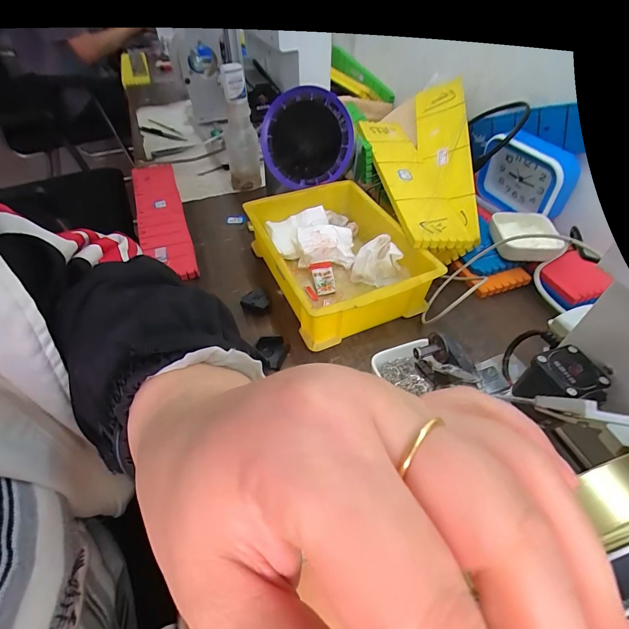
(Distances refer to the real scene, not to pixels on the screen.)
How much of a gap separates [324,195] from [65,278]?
16.23 inches

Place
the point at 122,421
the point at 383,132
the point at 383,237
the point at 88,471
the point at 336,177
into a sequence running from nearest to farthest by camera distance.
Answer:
1. the point at 122,421
2. the point at 88,471
3. the point at 383,237
4. the point at 336,177
5. the point at 383,132

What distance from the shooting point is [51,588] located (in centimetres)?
17.9

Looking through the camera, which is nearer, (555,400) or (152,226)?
(555,400)

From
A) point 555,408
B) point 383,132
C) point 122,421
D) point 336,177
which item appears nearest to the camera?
point 122,421

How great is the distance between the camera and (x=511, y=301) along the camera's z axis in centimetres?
49.0

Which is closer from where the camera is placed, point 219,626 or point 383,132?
point 219,626

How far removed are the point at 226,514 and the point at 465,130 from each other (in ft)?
2.14

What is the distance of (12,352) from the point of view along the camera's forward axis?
0.576ft

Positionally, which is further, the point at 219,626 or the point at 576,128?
the point at 576,128

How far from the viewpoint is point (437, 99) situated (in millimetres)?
646

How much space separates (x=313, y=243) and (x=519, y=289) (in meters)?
0.29

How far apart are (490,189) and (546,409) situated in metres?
0.52

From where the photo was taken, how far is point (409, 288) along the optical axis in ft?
1.31

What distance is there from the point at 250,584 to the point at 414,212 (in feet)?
1.58

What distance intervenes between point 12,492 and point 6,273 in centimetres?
11.2

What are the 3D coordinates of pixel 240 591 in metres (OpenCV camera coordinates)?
(-0.017, 0.064, 0.082)

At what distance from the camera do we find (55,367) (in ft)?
0.65

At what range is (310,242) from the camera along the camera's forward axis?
498mm

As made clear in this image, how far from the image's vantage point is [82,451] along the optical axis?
0.26 metres

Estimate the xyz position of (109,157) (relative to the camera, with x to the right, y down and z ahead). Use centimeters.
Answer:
(-123.5, -94.4, 213.8)

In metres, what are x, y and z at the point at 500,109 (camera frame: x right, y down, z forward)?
(0.312, -0.344, 0.596)

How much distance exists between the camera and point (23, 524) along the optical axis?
0.18 metres
